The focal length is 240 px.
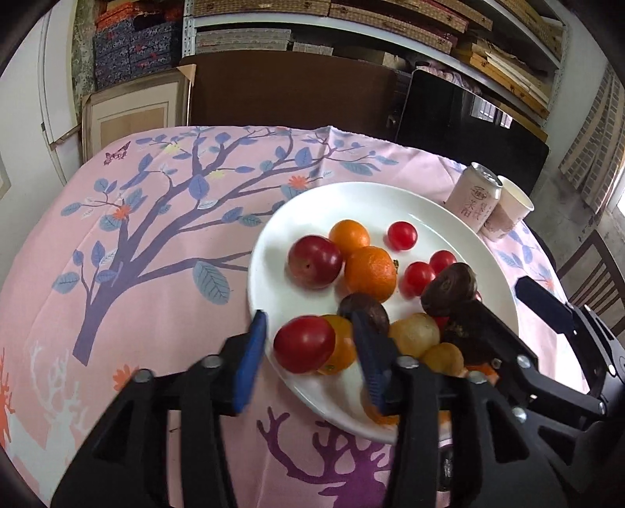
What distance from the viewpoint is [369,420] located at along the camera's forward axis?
0.386ft

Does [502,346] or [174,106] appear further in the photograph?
[174,106]

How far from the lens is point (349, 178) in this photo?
12.28 inches

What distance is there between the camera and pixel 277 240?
0.631ft

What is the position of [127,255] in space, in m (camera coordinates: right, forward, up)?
(-0.178, 0.188, 0.002)

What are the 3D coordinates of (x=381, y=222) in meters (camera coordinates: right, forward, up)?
(0.079, 0.252, 0.038)

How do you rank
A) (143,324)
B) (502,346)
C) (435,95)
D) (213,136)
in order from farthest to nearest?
(435,95) > (213,136) > (143,324) > (502,346)

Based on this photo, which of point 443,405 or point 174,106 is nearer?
point 443,405

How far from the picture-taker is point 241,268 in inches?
7.94

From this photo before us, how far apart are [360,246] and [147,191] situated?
264 mm

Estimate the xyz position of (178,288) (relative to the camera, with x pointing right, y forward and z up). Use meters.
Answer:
(-0.108, 0.177, -0.025)

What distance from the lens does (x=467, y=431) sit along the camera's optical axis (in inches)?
1.79

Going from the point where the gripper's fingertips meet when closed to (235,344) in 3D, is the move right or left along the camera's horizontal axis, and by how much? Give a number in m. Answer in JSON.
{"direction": "left", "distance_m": 0.030}

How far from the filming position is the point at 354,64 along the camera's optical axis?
69.8cm

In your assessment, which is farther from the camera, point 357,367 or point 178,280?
point 178,280

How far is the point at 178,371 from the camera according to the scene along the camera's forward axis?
13.7 centimetres

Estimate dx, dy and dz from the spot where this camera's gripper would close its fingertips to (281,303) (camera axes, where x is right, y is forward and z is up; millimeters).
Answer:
(-20, 42, 2)

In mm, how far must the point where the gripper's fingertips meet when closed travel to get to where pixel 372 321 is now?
39

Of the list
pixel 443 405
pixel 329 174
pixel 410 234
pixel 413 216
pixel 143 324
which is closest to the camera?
pixel 443 405

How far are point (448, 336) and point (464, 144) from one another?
1.058m

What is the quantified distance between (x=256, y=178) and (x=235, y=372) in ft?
0.860

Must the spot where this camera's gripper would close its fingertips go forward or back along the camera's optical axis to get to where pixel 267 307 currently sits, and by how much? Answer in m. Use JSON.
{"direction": "forward", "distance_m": 0.024}

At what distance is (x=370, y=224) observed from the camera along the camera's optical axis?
248 mm

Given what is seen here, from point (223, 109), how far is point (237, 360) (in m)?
1.016

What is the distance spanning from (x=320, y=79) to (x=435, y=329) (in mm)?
957

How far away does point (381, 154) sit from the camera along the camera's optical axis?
0.383 metres

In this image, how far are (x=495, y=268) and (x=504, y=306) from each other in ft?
0.149
